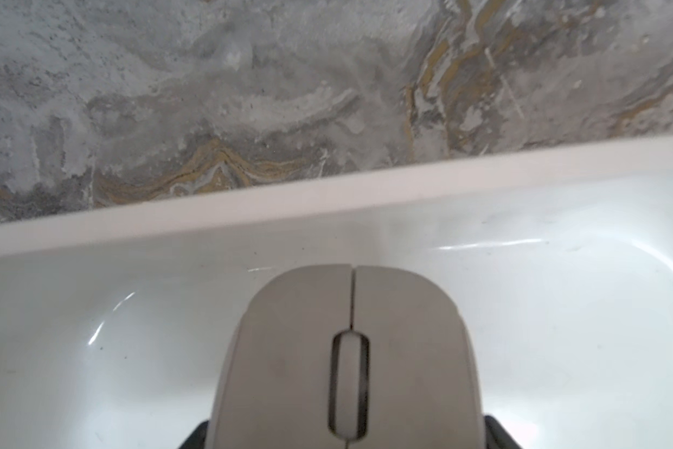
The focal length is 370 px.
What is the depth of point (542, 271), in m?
0.123
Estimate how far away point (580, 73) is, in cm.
12.0
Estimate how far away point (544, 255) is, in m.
0.122
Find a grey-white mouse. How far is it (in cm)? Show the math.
Position in the image: (345, 439)
Edge pixels: (215, 403), (479, 403)
Apparent span = 479 - 215 = 264 px
Actual span ~ 5.6 cm
Depth = focal length * actual span / apparent span = 370 * 5.6 / 264 = 7.8 cm
